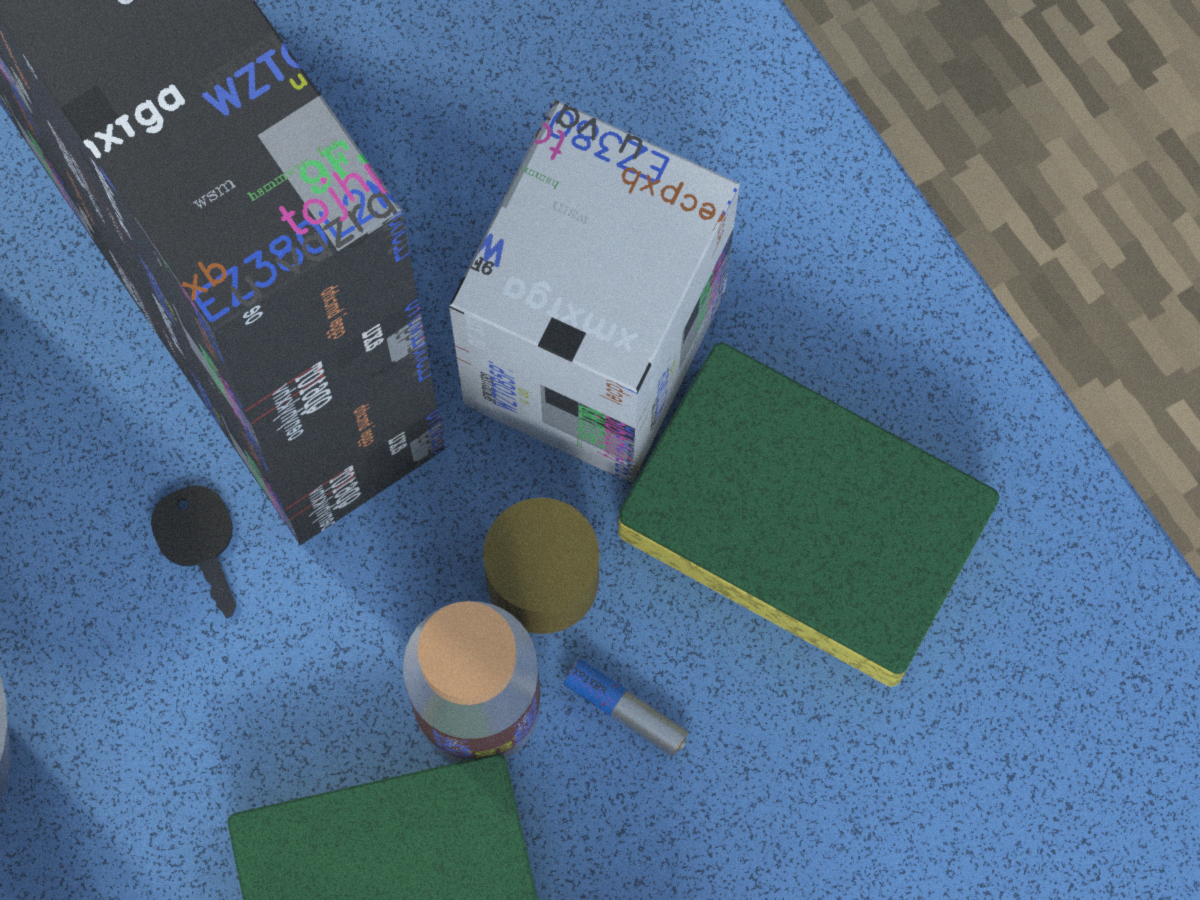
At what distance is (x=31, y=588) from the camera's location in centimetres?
116.0

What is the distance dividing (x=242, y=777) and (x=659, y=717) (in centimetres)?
14.1

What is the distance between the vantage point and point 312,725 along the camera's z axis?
3.772 feet

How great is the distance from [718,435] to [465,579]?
0.100 m

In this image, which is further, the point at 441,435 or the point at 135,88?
the point at 441,435

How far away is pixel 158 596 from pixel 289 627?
4.6cm

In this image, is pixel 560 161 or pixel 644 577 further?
pixel 644 577

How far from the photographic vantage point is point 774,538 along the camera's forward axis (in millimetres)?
1132

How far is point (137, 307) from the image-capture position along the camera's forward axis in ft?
3.881

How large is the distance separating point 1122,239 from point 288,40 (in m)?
0.957

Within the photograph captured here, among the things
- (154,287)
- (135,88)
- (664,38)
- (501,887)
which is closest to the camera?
(135,88)

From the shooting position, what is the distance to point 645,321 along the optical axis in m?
1.050

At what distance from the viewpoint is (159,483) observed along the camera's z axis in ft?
3.834

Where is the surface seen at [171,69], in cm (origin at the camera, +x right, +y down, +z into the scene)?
(-11.4, -10.1, 91.1)

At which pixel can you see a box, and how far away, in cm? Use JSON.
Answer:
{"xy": [593, 290], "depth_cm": 105.2}

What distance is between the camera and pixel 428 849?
1.110 meters

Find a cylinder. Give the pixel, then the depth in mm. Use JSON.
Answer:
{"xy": [542, 564], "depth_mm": 1121}

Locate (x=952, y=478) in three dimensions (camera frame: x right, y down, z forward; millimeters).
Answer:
(117, 9, 1137)

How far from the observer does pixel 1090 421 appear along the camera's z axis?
2038 mm
